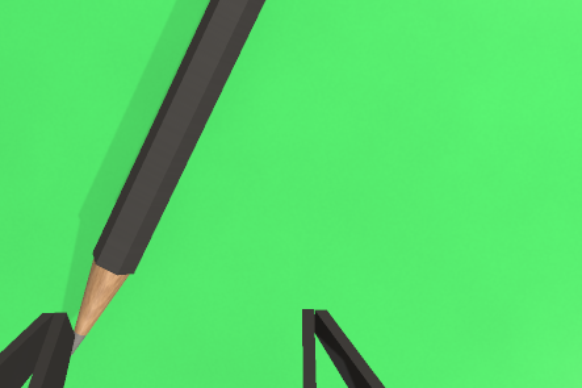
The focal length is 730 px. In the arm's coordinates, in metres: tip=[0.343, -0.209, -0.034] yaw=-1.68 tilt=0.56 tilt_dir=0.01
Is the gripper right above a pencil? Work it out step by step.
Pencil: at (187, 108)
Going straight down, the gripper lands at: (249, 212)
Gap right in the image ≈ -0.011 m
Gap up in the image ≈ 0.024 m
Image right, in the arm's axes = (cos(yaw), sin(yaw)) = (cos(-1.68), sin(-1.68)) = (-0.109, -0.994)
Image up, in the arm's axes = (-sin(yaw), cos(yaw)) = (0.994, -0.109)
Move = gap right * image right + gap up * image up = -0.011 * (-0.109, -0.994) + 0.024 * (0.994, -0.109) = (0.025, 0.008) m
Target = tip + move = (0.343, -0.209) + (0.025, 0.008) = (0.368, -0.201) m
Length of the move = sqrt(0.025^2 + 0.008^2) = 0.026 m
Lined up (within 0.02 m)? 0.026 >= 0.02, so no
